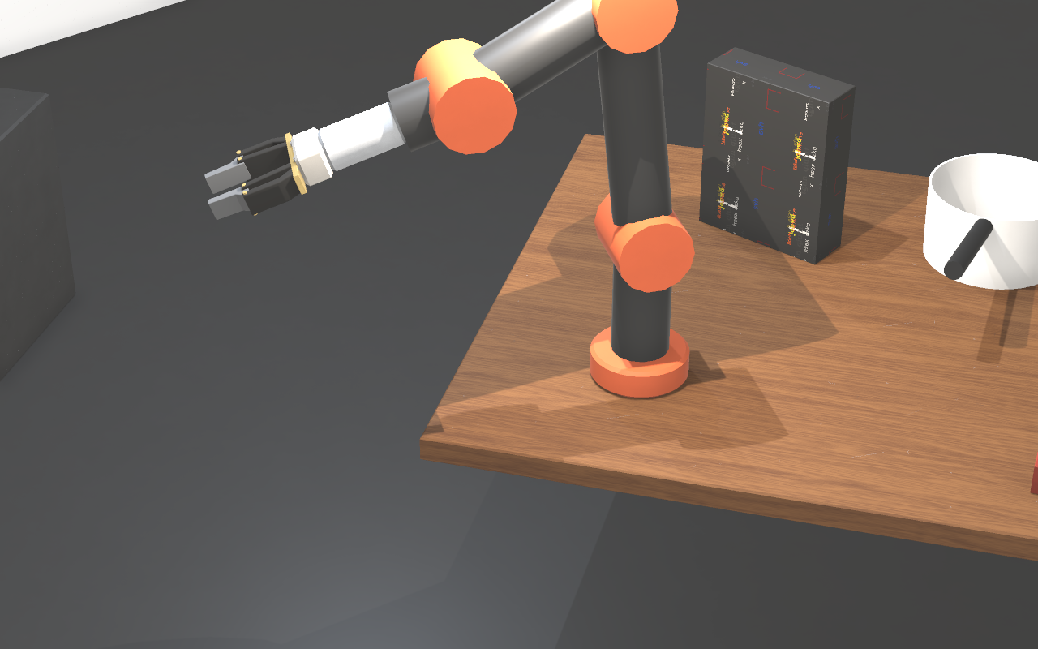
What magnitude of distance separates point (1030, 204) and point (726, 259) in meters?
0.390

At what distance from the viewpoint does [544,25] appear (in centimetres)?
207.7

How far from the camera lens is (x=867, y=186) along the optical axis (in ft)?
8.957

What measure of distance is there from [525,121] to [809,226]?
5.847 feet

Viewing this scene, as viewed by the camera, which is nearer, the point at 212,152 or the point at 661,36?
the point at 661,36

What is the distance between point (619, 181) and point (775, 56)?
2402mm

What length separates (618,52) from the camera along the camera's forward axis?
6.927ft

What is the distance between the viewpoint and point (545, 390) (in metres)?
2.334

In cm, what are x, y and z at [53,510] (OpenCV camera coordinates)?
(-70.5, 28.2, 317.8)

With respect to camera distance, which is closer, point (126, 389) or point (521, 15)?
point (126, 389)

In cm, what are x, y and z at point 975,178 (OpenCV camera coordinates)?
(57.0, -18.2, 261.7)

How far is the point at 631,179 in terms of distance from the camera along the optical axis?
2.194m

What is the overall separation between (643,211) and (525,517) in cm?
104.0

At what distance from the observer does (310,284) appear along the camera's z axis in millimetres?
3731

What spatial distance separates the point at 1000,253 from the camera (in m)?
2.486

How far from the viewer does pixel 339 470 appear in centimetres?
326.2

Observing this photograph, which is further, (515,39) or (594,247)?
(594,247)
